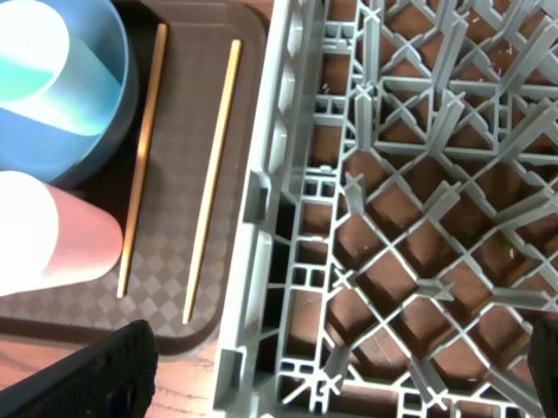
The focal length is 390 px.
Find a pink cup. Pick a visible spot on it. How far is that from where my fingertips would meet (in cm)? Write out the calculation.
Where the fingertips would meet: at (333, 352), depth ≈ 9.5 cm
Pink cup: at (38, 237), depth ≈ 22.8 cm
Forward = object depth - fingertip depth = 22.8 - 9.5 = 13.3 cm
Right of the fingertips ≈ -17.7 cm
Down from the fingertips ≈ -1.9 cm
Distance = √(forward² + right² + down²) = √(13.3² + (-17.7)² + (-1.9)²) = 22.2 cm
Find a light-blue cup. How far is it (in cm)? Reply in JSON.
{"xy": [33, 72], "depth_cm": 28.2}
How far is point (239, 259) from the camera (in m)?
0.202
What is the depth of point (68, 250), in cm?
24.0
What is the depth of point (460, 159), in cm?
29.5
